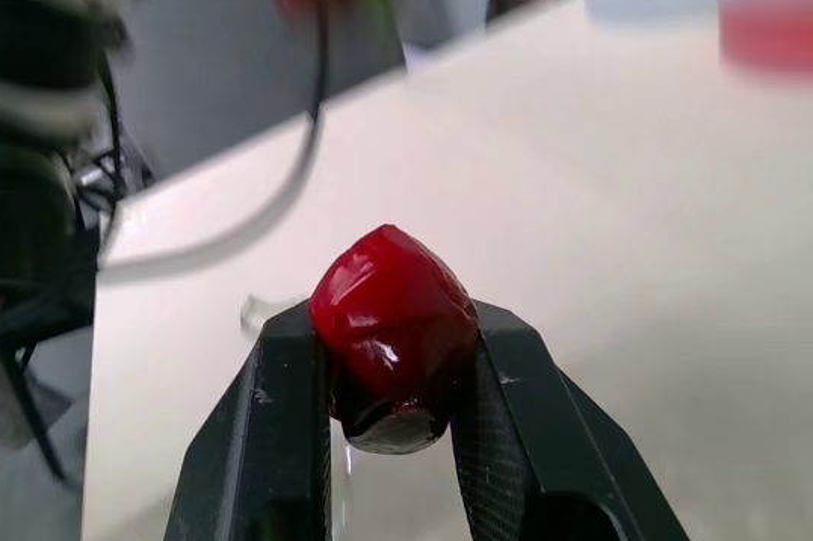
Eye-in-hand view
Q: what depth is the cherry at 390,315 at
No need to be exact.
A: ~3 in.
